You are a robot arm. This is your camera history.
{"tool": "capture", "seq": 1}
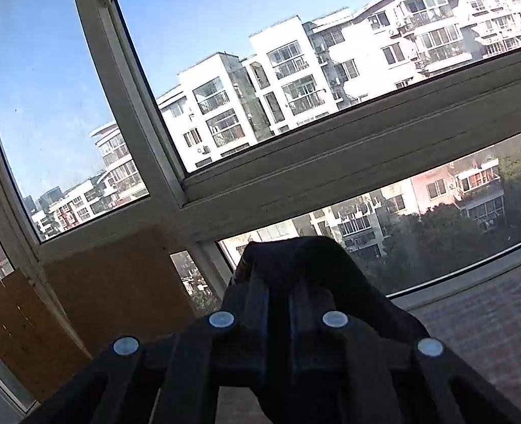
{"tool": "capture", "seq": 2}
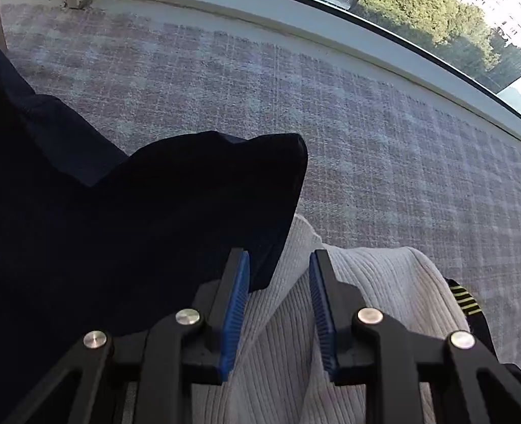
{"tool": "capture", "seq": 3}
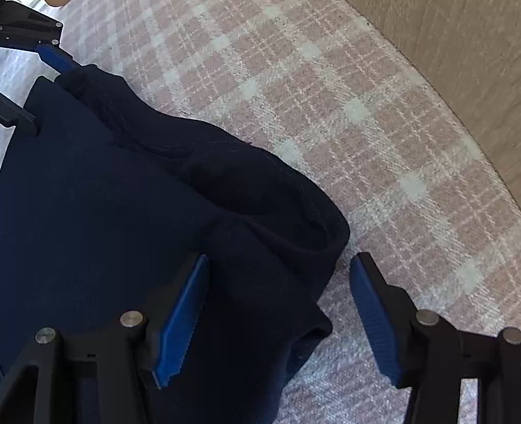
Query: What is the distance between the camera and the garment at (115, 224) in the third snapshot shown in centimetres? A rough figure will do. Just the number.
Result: 15
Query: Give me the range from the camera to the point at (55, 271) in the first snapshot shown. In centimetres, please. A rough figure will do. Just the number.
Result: 82
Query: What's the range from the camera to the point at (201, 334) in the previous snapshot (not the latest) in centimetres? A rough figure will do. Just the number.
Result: 8
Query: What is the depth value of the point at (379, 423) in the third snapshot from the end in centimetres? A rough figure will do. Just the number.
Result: 5
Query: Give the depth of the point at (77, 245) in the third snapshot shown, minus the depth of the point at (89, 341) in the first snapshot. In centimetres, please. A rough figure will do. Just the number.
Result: -72
